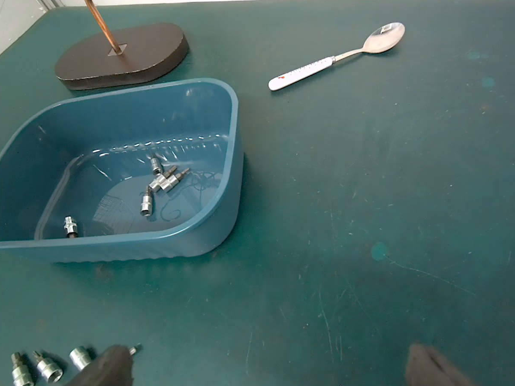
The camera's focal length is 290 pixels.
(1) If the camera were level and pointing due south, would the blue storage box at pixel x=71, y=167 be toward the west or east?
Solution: east
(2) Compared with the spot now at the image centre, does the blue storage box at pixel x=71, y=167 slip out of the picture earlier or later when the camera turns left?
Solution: later
